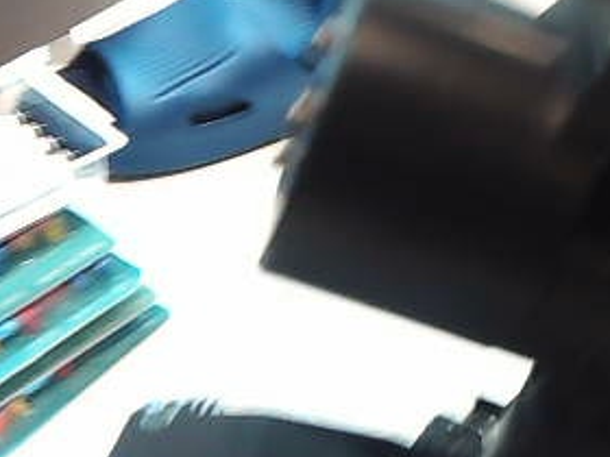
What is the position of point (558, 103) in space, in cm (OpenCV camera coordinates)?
(3.6, -1.8, 13.6)

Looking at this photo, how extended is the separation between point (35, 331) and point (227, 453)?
0.29 meters

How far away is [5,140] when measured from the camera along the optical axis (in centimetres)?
51.7

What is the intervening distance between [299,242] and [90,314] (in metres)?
0.35

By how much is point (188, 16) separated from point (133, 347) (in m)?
0.22

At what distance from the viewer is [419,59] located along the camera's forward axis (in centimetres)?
13.5

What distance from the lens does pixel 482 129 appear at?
0.14 meters

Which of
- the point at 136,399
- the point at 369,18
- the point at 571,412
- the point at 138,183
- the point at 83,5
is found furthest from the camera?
the point at 83,5

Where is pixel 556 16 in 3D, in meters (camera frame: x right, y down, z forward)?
(0.038, -0.032, 0.145)

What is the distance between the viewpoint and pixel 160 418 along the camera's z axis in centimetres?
21.6

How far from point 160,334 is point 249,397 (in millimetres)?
63

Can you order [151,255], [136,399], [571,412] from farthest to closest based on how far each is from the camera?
[151,255], [136,399], [571,412]

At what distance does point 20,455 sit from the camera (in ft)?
1.52

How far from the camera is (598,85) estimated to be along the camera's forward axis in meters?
0.13

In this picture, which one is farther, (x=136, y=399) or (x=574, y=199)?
(x=136, y=399)

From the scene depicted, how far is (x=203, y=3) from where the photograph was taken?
24.31 inches

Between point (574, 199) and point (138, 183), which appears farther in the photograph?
point (138, 183)

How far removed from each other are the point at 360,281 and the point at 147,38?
1.606 feet

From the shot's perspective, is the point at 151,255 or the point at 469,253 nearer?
the point at 469,253

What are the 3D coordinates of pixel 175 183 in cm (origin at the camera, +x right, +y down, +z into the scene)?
(-7.6, -2.7, 60.0)

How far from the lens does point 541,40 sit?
139 mm

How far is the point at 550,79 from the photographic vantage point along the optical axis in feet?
0.45

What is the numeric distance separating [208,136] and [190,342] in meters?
0.15
